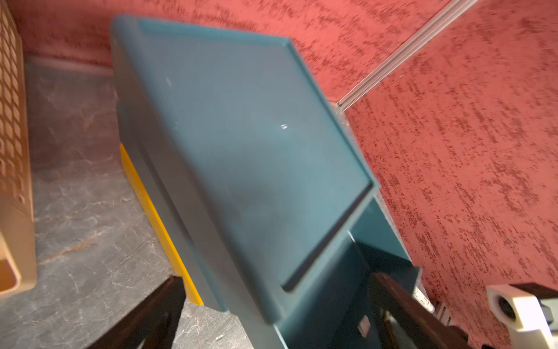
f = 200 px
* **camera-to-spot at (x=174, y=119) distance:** 5in
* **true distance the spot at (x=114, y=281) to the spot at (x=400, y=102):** 33in
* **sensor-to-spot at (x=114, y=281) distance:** 9in
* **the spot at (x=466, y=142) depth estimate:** 22in
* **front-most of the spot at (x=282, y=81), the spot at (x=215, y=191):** The spot at (x=215, y=191)
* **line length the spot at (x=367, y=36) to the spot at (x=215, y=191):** 24in
